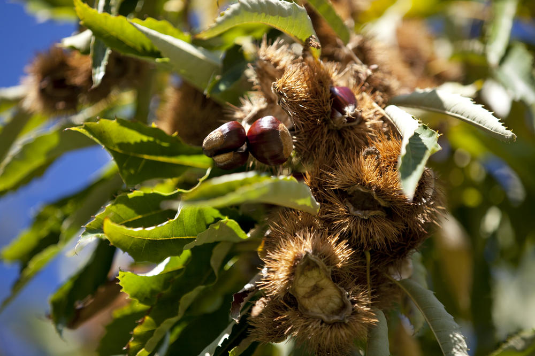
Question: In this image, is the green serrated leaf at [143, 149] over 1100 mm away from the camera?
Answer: no

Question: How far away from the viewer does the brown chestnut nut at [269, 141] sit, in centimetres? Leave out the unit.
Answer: 39.1

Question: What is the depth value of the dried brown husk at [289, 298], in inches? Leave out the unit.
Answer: 14.8

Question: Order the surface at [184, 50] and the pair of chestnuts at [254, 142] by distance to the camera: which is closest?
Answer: pair of chestnuts at [254, 142]

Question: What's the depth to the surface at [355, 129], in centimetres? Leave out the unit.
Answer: 40.9

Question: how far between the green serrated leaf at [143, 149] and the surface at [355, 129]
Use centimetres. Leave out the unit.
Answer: 13.3

